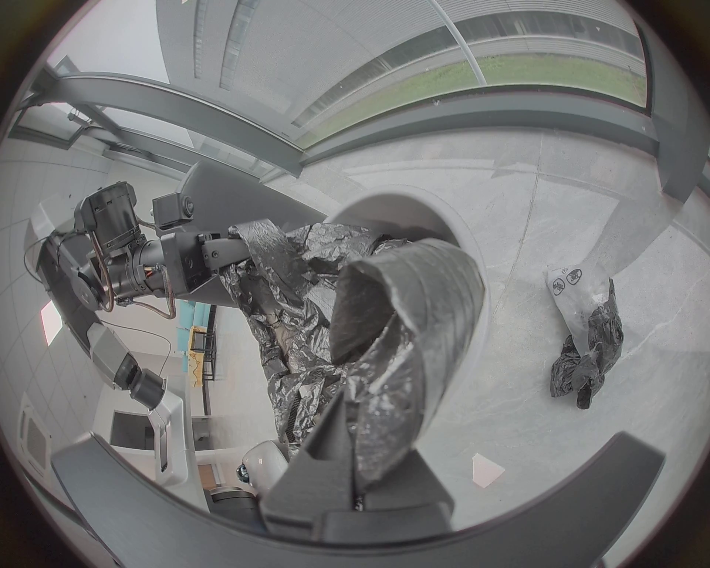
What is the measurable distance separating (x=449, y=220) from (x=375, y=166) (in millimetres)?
566

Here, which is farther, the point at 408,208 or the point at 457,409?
the point at 457,409

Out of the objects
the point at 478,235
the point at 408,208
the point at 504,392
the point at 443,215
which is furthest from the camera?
the point at 478,235

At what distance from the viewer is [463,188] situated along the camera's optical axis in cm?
34.6

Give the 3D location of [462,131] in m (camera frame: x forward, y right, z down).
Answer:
(0.355, 0.265, -0.377)

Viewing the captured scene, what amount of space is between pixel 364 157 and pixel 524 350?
0.725 m

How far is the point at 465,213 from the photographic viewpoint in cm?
33.9

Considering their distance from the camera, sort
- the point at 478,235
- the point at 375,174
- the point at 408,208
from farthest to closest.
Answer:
the point at 375,174 > the point at 478,235 > the point at 408,208

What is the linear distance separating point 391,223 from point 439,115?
16.73 inches

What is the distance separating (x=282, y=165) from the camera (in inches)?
38.88

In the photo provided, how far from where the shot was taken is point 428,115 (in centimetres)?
38.2

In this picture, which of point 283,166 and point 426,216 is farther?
point 283,166

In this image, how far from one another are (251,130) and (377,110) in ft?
2.412

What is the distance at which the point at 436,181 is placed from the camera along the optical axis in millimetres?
397

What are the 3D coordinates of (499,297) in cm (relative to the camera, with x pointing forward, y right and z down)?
(27.2, 24.1, 2.1)

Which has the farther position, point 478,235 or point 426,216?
point 478,235

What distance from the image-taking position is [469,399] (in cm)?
26.8

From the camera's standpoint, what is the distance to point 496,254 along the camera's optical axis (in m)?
0.287

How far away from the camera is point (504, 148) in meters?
0.282

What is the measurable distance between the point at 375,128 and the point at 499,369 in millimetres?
739

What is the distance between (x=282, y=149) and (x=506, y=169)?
1118 millimetres

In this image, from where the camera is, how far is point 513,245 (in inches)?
10.47

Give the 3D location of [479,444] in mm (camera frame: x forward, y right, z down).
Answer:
(229, 211, 270)
